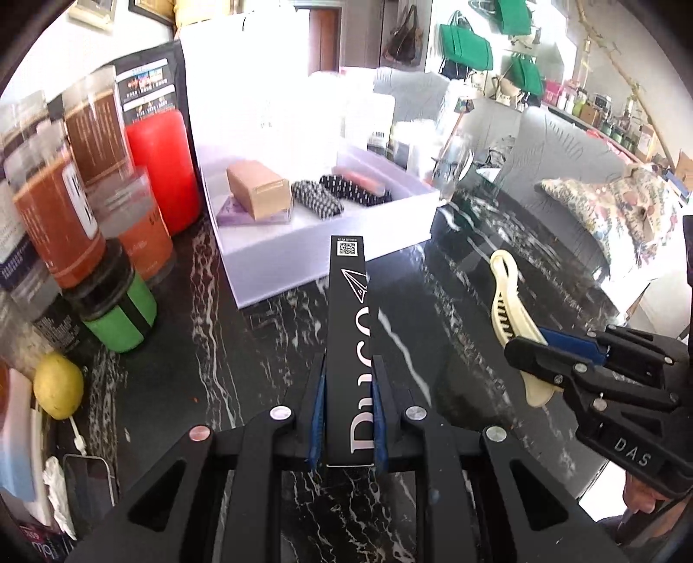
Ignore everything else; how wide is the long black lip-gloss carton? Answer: 1.8 centimetres.
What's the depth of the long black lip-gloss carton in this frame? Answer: 10.6 centimetres.
